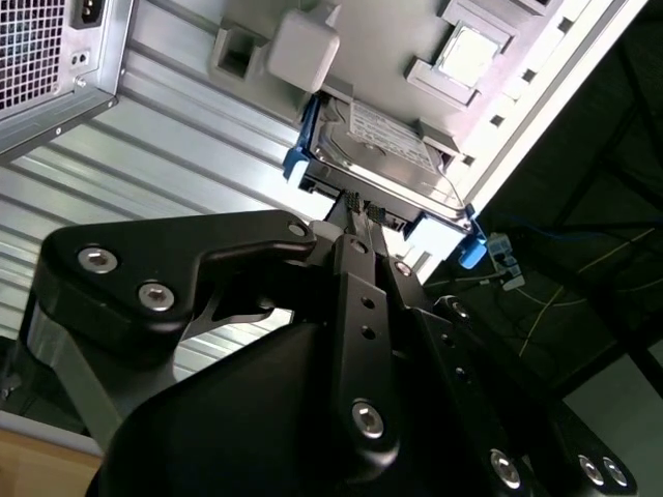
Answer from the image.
> Checking: how far is the disk at x=382, y=155 from the grey holder at x=305, y=50? (Unit: centimetres) Number only.
7.7
> Is the grey holder at x=305, y=50 more in the foreground than the disk at x=382, y=155? (yes/no)
Yes.
> How far away does the spot at x=327, y=193 sit from the point where this was shot? (Unit: centimetres) Number only.
21.5
> Let me know the depth of the spot at x=476, y=159. (Unit: centimetres) Number only.
36.3
> Estimate the camera's range to the spot at x=252, y=328. (Unit: centimetres) Number only.
48.7
> The spot at x=215, y=403 or the spot at x=406, y=204: which one is nearer the camera?
spot at x=215, y=403
